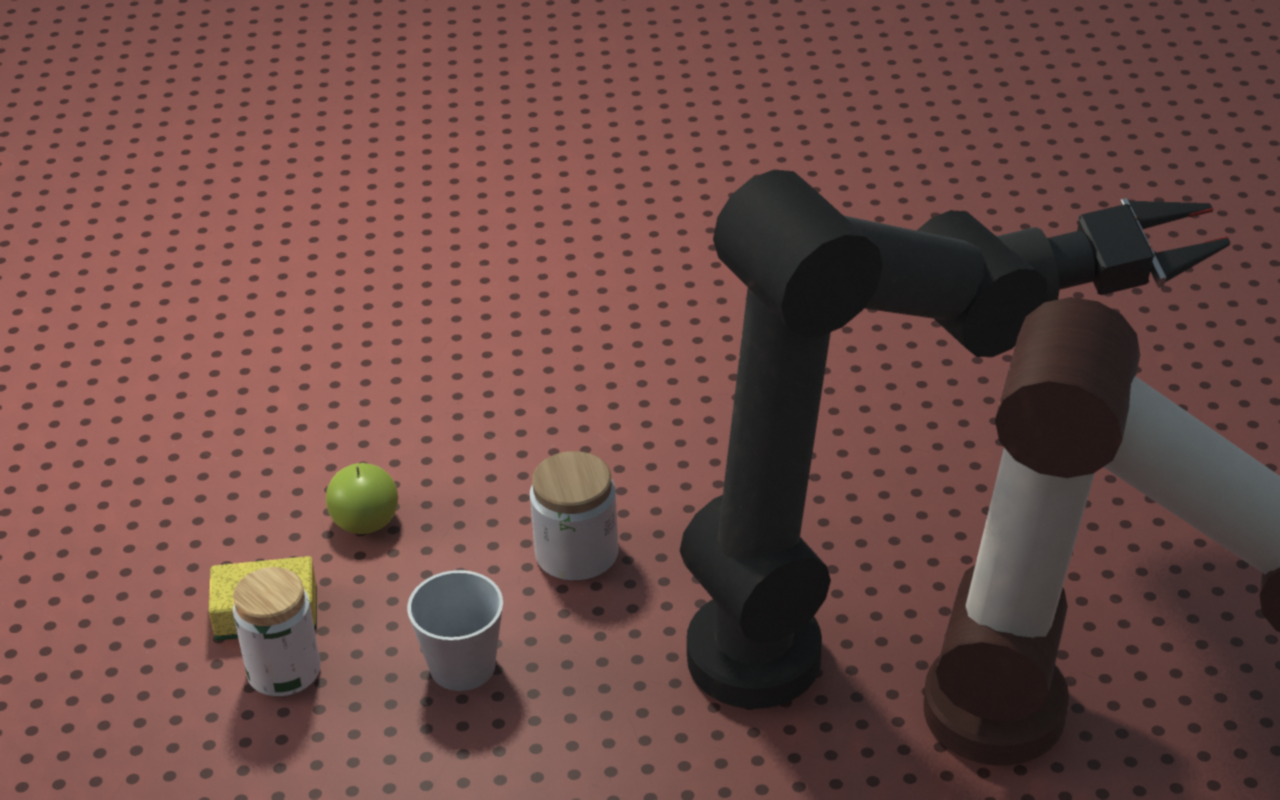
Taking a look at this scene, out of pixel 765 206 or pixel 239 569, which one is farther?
pixel 239 569

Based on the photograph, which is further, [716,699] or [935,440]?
[935,440]

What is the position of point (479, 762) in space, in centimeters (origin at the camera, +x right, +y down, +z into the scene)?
(-14.3, 32.3, 199.1)

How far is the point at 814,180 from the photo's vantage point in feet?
8.667

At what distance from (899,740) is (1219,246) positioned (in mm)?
534

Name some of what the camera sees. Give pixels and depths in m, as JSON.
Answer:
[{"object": "cup", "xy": [452, 618], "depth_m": 2.080}]

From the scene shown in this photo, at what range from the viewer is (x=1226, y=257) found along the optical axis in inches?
98.72

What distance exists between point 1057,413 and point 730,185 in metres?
0.997

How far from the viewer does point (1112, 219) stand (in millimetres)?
2035

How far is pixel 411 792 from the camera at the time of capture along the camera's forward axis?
6.456 feet

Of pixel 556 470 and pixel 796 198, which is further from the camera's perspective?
pixel 556 470

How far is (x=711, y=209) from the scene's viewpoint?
260.5 cm

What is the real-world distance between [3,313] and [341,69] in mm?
585

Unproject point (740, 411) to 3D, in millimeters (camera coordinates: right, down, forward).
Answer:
(84, 10, 1860)

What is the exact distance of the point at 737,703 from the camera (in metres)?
2.023

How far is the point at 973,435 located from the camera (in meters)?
2.297

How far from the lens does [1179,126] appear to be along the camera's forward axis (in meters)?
2.703

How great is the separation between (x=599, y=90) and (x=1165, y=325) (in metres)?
0.789
